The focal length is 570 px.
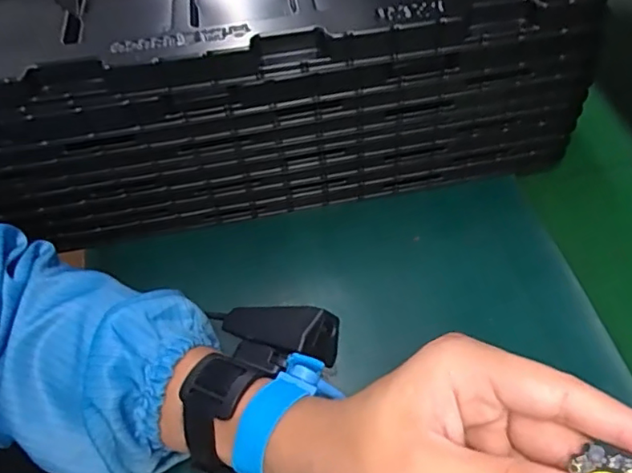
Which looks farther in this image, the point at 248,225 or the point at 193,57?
the point at 248,225

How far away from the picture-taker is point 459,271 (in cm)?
42.7

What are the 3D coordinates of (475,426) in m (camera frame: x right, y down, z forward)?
(0.070, 0.083, 0.240)

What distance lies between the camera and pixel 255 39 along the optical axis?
37.5cm

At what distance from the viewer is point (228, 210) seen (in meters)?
0.462

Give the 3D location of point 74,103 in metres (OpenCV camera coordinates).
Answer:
(-0.152, -0.084, 0.373)

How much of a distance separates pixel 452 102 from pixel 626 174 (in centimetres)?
19.0

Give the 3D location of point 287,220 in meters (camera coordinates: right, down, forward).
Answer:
(-0.022, -0.013, 0.471)

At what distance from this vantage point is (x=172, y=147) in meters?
0.403

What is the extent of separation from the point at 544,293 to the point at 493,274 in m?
0.038

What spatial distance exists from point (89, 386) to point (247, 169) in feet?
0.645

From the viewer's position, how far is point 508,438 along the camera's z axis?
23.8cm

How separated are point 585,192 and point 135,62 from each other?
36.8 centimetres

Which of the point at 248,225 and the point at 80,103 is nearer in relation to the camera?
the point at 80,103

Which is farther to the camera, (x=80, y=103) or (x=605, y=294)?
(x=605, y=294)

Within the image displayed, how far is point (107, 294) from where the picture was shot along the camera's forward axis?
1.163 ft

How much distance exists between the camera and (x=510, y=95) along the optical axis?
418 millimetres

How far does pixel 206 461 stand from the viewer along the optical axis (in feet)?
0.969

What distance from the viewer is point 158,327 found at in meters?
0.326

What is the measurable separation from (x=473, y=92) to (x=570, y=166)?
13.3cm

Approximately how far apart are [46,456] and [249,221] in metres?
0.226
